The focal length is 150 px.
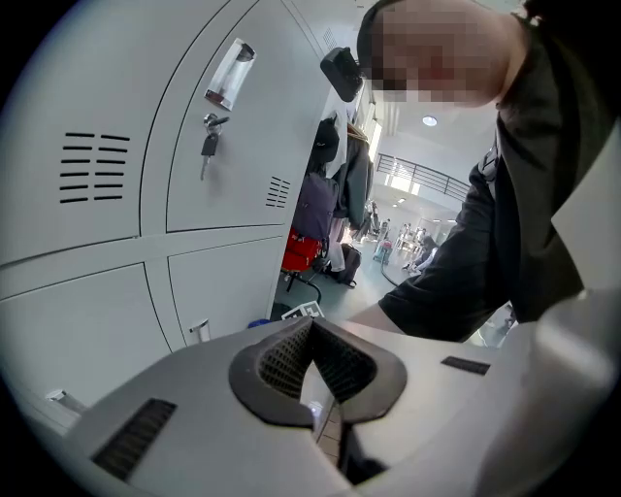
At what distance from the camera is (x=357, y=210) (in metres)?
1.03

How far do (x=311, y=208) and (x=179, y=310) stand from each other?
662 mm

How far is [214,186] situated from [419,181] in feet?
19.28

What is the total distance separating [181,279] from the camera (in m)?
0.17

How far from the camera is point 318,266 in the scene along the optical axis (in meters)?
1.29

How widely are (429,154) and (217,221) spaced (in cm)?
637.9

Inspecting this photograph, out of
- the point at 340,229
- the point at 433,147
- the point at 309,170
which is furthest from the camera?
the point at 433,147

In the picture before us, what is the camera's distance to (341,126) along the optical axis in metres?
0.74

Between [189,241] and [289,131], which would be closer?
[189,241]

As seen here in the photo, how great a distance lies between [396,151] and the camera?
13.104 ft

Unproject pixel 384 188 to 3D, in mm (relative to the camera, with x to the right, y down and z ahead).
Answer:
(2410, -1861, 4253)

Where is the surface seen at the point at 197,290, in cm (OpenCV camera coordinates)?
(-18.3, 7.2, 20.0)

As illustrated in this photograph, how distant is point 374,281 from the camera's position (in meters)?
1.82

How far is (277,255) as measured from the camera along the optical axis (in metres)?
0.39

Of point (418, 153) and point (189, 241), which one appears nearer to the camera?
point (189, 241)

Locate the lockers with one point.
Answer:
(117, 147)

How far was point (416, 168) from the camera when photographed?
397.9cm

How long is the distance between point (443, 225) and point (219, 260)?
5845 mm
